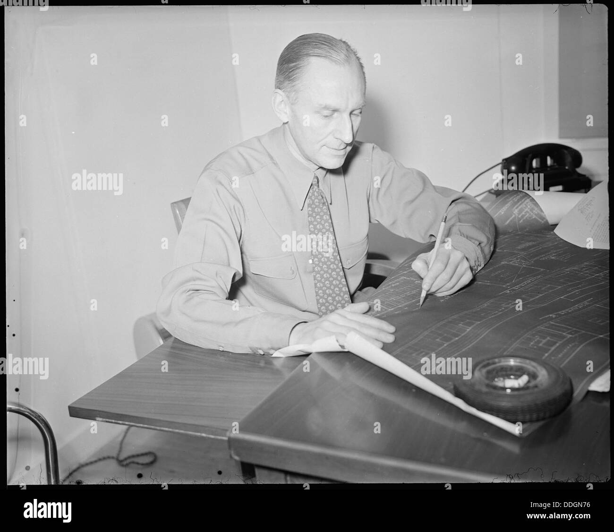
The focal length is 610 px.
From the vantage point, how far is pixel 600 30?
2.56 metres

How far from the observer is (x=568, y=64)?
2609 millimetres

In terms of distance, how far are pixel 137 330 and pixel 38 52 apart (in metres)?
0.76

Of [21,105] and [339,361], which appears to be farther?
[21,105]

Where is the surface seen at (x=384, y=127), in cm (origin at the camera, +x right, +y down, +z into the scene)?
(33, -59, 261)

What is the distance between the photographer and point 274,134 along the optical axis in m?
1.67

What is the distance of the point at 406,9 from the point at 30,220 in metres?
1.76

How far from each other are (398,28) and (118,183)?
4.63 feet

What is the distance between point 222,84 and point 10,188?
3.80 feet

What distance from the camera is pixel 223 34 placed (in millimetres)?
2484

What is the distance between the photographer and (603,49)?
2.51 meters

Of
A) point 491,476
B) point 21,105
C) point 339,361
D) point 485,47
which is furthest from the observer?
point 485,47

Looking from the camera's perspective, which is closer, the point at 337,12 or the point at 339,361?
the point at 339,361

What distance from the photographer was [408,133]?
2.64m

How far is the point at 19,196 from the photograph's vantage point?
157cm

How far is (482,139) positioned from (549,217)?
0.94 metres

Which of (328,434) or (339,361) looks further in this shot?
(339,361)

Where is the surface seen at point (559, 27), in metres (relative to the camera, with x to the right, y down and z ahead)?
(1.08, -1.02, 2.61)

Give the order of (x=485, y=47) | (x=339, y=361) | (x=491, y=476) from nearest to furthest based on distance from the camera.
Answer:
(x=491, y=476) → (x=339, y=361) → (x=485, y=47)

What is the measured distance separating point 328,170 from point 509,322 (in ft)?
2.59

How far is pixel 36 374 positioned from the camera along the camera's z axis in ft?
5.51

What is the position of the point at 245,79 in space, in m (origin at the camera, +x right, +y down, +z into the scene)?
(-0.27, -0.80, 2.62)

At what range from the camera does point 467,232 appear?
157cm
